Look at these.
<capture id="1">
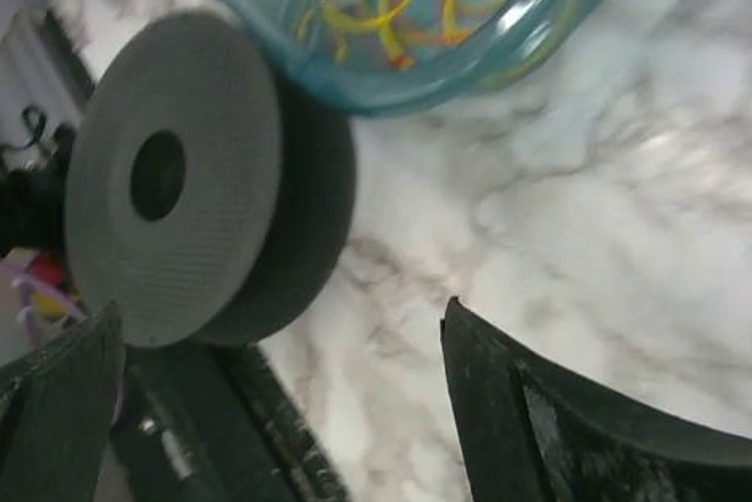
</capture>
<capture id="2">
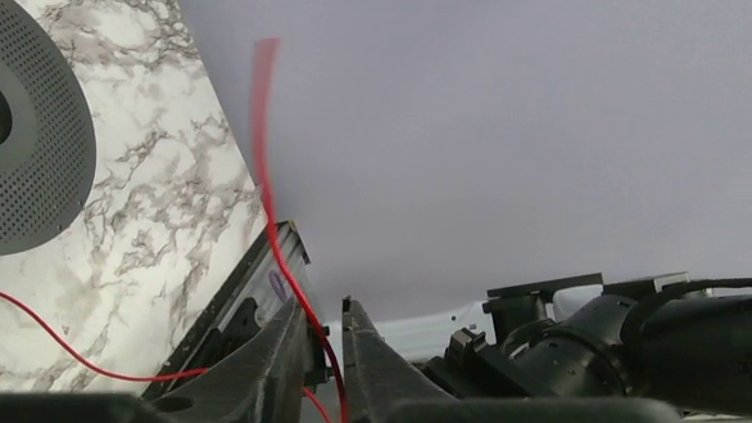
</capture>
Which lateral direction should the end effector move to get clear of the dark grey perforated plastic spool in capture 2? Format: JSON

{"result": "right"}

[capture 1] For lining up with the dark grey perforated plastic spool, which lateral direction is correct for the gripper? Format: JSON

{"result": "left"}

